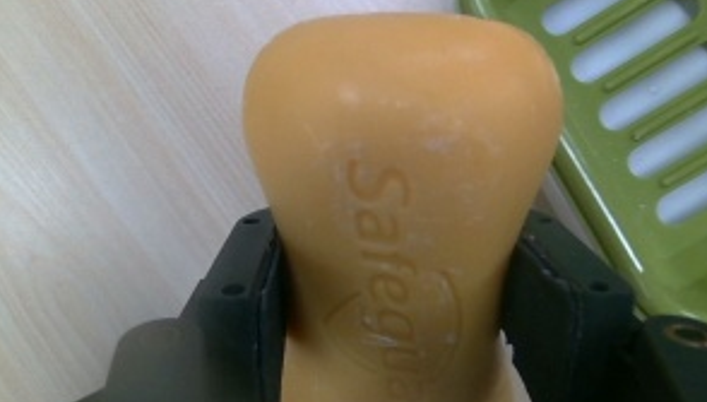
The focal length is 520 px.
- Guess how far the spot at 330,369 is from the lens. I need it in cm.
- Its depth is about 8.8 cm.
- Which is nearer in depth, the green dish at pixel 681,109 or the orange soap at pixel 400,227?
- That would be the orange soap.
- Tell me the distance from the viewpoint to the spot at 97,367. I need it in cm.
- 19.0 cm or so.
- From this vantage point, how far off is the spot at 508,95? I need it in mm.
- Close to 71 mm.
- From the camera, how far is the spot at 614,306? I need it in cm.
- I'd estimate 6.9 cm.
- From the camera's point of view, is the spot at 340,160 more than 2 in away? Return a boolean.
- True
